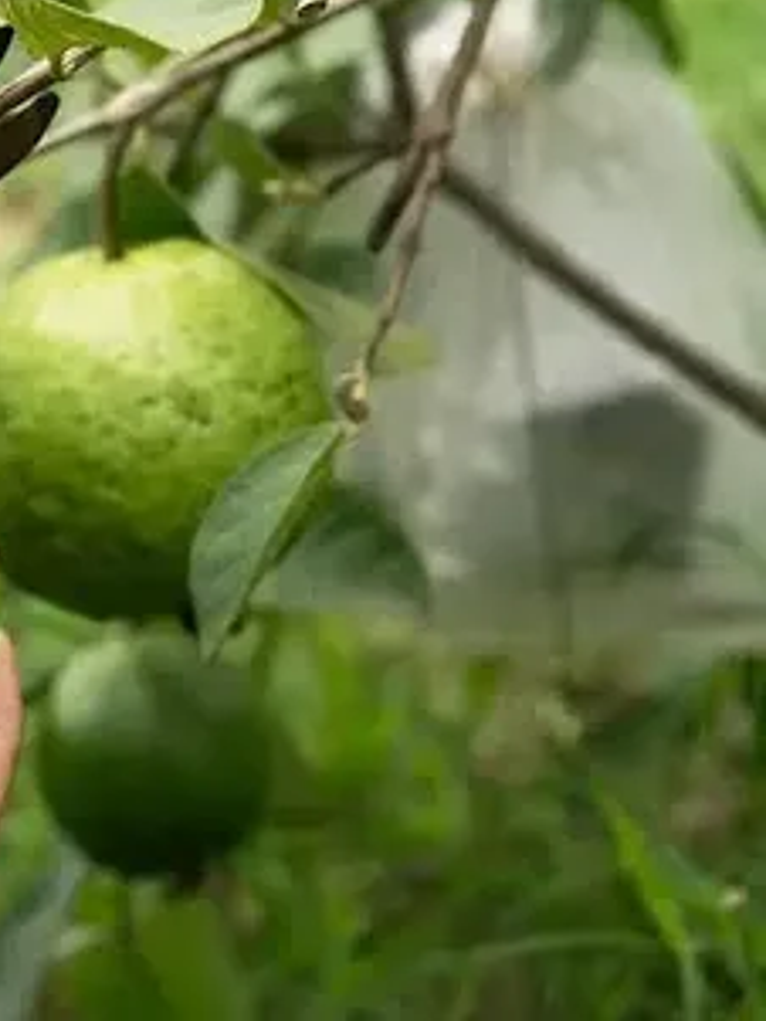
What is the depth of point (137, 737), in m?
0.96
